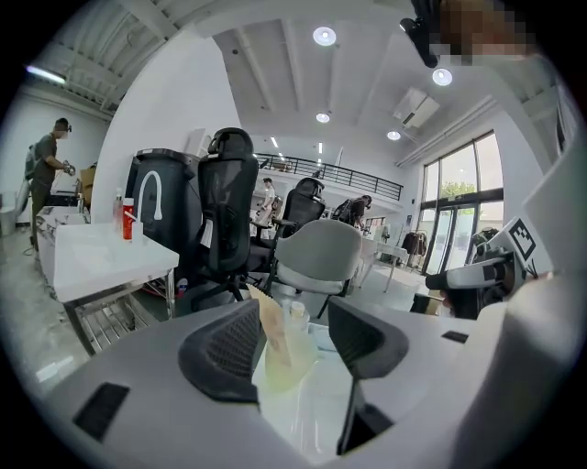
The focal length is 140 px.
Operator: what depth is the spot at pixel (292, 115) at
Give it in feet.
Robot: I'd say 15.3 feet.
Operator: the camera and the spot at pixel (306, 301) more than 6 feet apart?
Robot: No.
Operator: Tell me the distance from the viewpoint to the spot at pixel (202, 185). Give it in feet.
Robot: Its depth is about 2.4 feet.
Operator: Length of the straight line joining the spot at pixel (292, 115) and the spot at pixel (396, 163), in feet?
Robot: Around 15.6 feet.
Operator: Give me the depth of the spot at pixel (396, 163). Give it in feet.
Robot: 15.1 feet from the camera.
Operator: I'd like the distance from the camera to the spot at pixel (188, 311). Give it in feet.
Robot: It's about 2.3 feet away.
